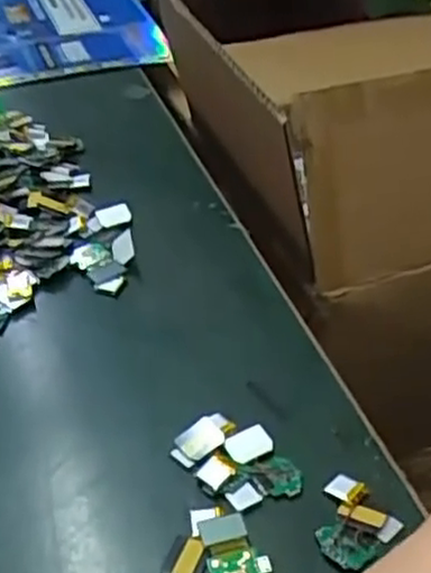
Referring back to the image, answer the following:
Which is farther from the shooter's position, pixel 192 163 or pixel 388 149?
pixel 192 163

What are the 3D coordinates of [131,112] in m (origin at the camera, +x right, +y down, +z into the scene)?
(-0.070, -0.143, 0.681)

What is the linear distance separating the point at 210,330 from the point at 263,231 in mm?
171

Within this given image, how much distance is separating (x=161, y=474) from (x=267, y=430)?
2.33 inches

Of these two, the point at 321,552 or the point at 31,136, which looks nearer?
the point at 321,552

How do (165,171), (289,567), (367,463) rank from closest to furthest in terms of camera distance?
(289,567) < (367,463) < (165,171)

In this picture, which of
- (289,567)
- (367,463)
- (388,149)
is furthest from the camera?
(388,149)

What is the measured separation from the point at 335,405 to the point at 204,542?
0.11m

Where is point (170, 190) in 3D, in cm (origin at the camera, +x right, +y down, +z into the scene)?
(-3.2, -6.8, 57.5)

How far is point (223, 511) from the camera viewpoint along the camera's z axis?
1.173 ft

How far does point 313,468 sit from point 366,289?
0.651ft

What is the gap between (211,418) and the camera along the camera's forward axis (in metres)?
0.40

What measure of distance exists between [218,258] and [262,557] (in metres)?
0.24

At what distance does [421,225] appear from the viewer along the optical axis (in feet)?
1.81

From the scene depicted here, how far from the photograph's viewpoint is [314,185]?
0.52m

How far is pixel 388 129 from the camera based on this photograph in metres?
0.52

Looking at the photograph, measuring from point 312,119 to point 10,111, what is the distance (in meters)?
0.27

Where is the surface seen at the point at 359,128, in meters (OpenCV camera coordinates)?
(0.091, -0.099, 0.516)

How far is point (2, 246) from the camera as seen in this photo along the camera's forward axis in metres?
0.51

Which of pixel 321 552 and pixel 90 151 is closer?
pixel 321 552

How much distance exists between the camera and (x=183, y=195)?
1.873ft

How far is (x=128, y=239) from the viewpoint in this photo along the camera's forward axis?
0.52m

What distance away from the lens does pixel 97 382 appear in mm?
426
